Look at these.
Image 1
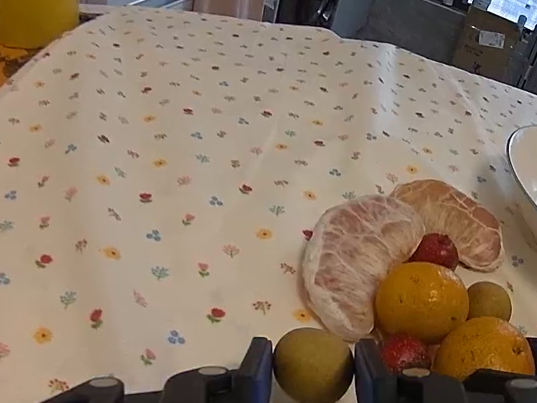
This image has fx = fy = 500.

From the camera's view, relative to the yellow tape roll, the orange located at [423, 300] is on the right.
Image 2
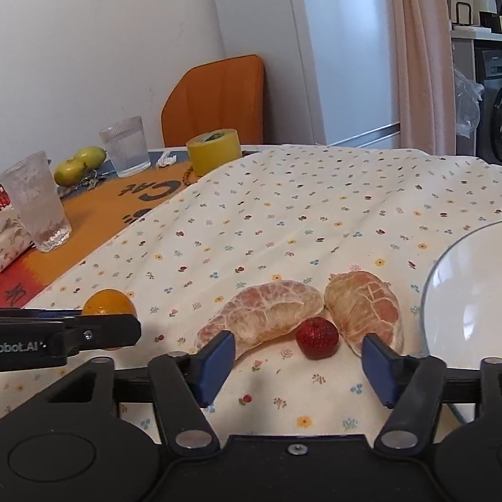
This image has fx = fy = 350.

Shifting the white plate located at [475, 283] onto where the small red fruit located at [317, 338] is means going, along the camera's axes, 4 inches to the left, 1 inch down and 0 inches back.
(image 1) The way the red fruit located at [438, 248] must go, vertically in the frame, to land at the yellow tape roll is up.
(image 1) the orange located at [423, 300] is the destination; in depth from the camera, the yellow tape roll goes closer
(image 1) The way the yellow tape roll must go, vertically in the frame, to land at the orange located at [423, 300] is down.
